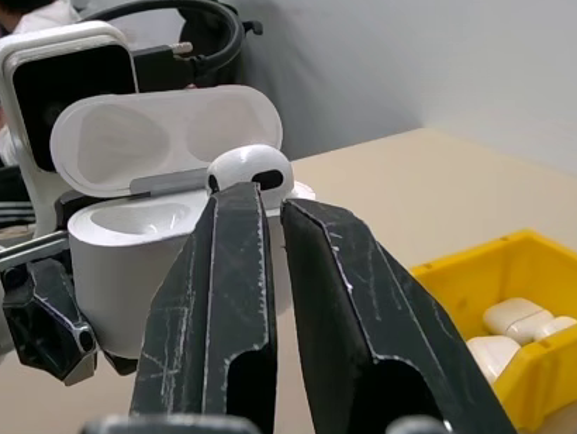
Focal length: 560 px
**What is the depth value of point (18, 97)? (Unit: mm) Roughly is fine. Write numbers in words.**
one hundred seventy-eight millimetres

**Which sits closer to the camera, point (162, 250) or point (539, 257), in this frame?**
point (162, 250)

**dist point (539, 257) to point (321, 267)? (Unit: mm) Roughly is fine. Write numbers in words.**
four hundred fifty-four millimetres

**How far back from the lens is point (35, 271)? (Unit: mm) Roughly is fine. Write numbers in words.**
one hundred eighty-seven millimetres

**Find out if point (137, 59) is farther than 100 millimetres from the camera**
yes

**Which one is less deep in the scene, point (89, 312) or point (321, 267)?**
point (321, 267)

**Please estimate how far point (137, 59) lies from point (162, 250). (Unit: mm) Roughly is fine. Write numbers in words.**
ninety millimetres

